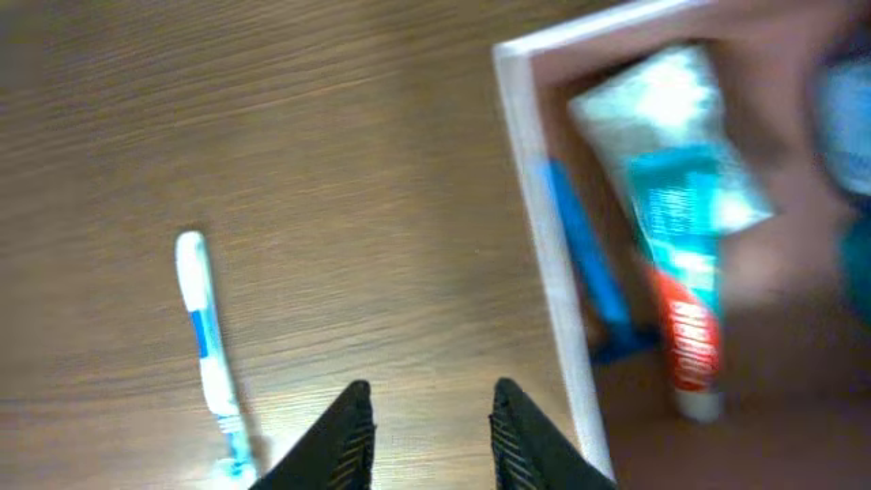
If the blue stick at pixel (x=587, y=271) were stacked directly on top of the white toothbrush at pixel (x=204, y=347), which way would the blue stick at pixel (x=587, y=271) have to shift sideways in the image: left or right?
Left.
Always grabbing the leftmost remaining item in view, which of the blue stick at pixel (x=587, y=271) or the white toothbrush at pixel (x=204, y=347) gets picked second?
The blue stick.
